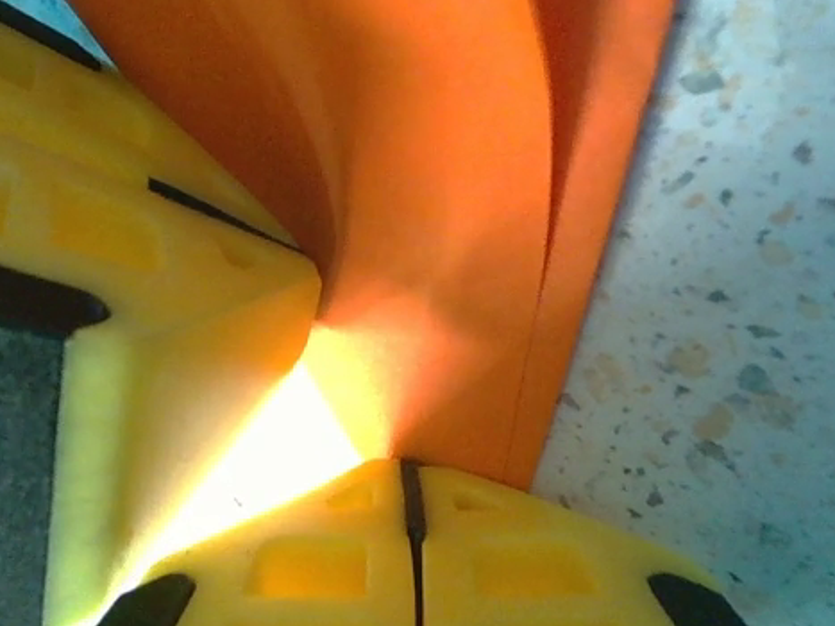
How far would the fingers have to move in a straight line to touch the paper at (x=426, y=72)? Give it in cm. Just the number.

5.7

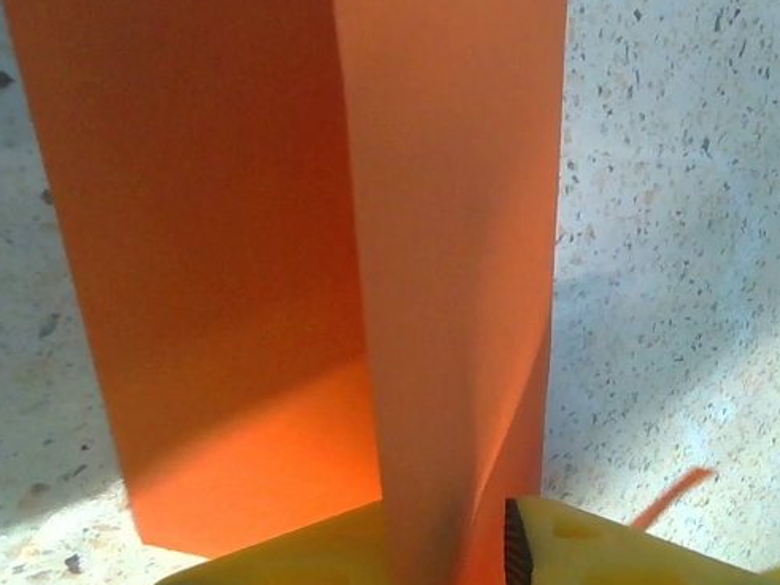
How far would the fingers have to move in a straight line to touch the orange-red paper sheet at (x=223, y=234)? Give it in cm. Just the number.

5.6

